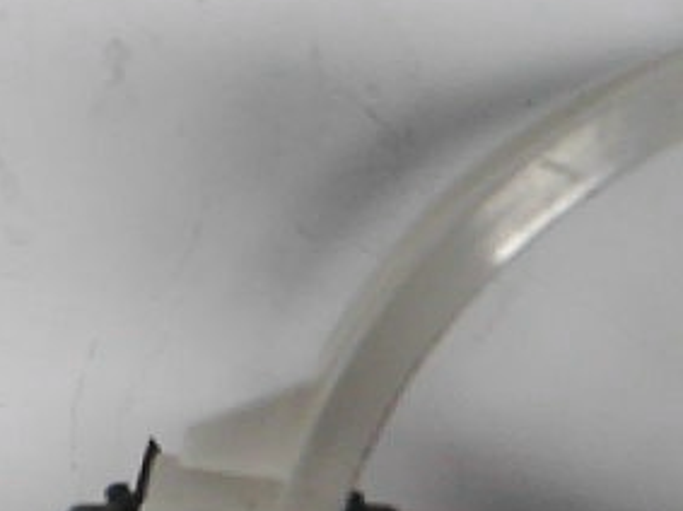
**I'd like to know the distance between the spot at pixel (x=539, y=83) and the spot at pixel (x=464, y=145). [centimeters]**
1.3 centimeters

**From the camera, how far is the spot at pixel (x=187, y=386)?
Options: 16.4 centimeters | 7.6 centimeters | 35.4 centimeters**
16.4 centimeters

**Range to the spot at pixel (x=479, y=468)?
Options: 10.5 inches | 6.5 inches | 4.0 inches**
6.5 inches

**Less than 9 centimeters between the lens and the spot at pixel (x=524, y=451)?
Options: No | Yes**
No

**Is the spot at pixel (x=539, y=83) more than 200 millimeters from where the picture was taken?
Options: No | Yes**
No

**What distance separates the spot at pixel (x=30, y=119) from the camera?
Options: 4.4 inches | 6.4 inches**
6.4 inches

